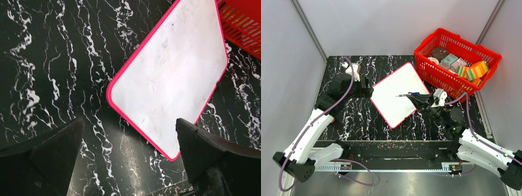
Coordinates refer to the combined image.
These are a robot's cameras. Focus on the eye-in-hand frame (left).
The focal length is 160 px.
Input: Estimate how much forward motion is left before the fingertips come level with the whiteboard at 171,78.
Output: 0.156 metres
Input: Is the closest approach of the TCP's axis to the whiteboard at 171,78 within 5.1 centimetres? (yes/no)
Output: no
